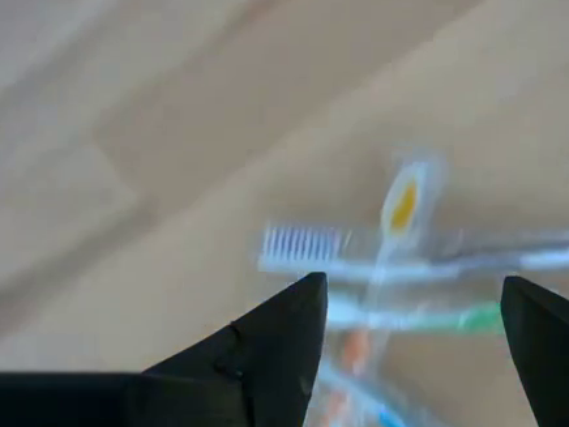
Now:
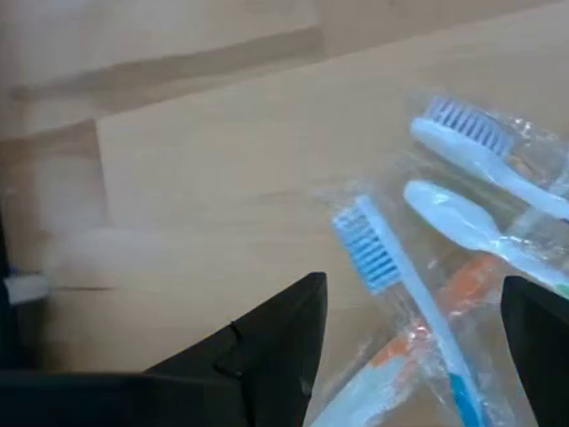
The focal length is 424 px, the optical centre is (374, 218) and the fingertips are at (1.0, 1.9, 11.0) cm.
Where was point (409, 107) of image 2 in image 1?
[249, 246]
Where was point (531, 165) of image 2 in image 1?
[358, 253]
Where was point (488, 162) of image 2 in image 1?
[329, 265]
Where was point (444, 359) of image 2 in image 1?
[368, 411]
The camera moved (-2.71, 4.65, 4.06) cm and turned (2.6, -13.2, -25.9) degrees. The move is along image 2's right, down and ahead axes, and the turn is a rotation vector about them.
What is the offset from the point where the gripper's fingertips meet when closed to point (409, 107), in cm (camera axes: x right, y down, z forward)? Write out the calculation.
In image 1: (249, 246)
Lens distortion: small
Corrected for the turn = (249, 246) rotated by (-2.6, 13.2, 25.9) degrees = (343, 229)
Shift in y = 229 - 107 = 122 px
Pixels from centre = 229 - 218 = 11 px
Depth = (focal length * move down - pixels from centre * move ahead) / shift = (424 * 4.65 - 11 * 4.06) / 122 = (1971.6 - 44.66) / 122 = 1926.94 / 122 = 15.8 cm
Right of the camera = (x - centre x) * depth / focal length = (409 - 374) * 15.8 / 424 = 1.3 cm
Down from the camera = (y - centre y) * depth / focal length = (107 - 218) * 15.8 / 424 = -4.1 cm
From the fingertips = (right, down, depth) - fingertips = (1.3, -4.1, 15.8) - (1.0, 1.9, 11.0) = (0.3, -6.0, 4.8) cm
Would the fingertips close on that exact spot? no
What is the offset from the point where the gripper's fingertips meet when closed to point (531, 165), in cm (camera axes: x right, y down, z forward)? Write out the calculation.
In image 1: (358, 253)
Lens distortion: small
Corrected for the turn = (358, 253) rotated by (-2.6, 13.2, 25.9) degrees = (435, 284)
Shift in y = 284 - 165 = 119 px
Pixels from centre = 284 - 218 = 66 px
Depth = (focal length * move down - pixels from centre * move ahead) / shift = (424 * 4.65 - 66 * 4.06) / 119 = (1971.6 - 267.96) / 119 = 1703.64 / 119 = 14.3 cm
Right of the camera = (x - centre x) * depth / focal length = (531 - 374) * 14.3 / 424 = 5.3 cm
Down from the camera = (y - centre y) * depth / focal length = (165 - 218) * 14.3 / 424 = -1.8 cm
From the fingertips = (right, down, depth) - fingertips = (5.3, -1.8, 14.3) - (1.0, 1.9, 11.0) = (4.3, -3.7, 3.3) cm
Would the fingertips close on that exact spot? no
